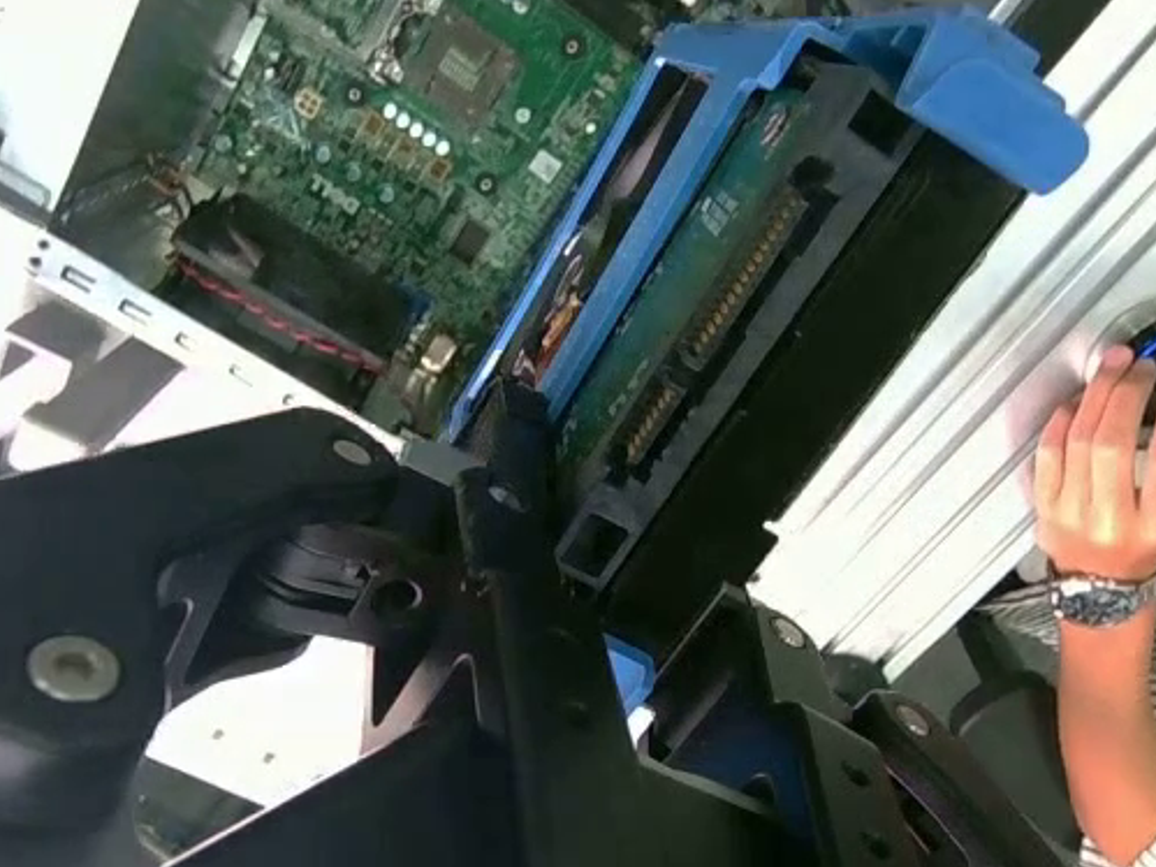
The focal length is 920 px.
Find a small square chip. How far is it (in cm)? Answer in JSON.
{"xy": [462, 70], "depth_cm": 43.4}
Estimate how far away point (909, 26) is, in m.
0.107
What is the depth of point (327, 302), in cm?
37.7
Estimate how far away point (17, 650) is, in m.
0.066
